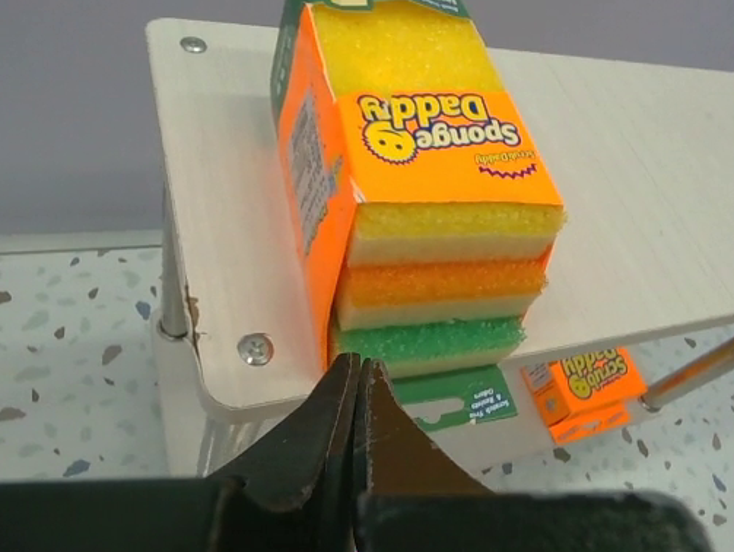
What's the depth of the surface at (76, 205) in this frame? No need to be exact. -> 57 cm
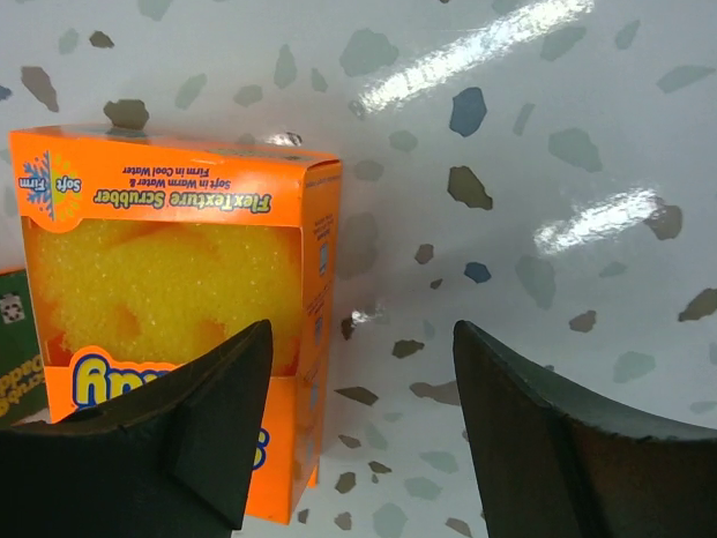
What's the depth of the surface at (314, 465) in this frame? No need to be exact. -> 19 cm
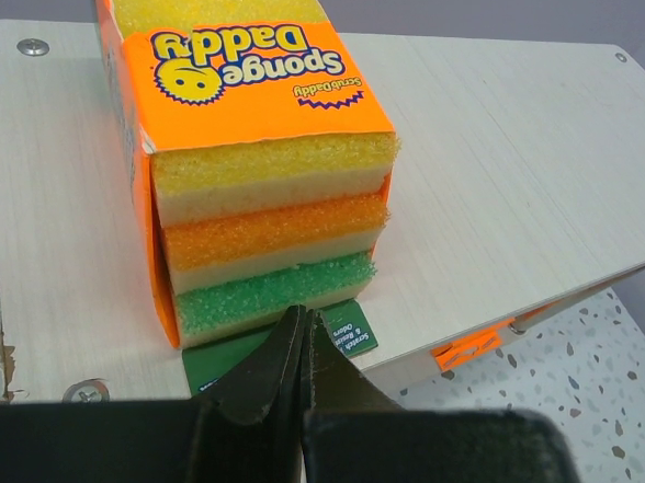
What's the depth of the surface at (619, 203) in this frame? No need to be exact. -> 26 cm
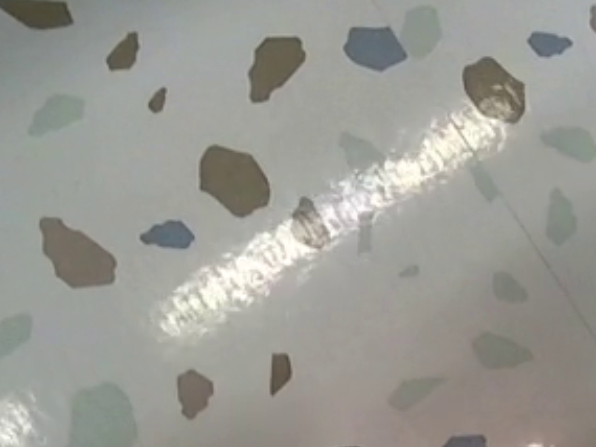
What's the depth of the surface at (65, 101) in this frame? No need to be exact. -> 20 cm
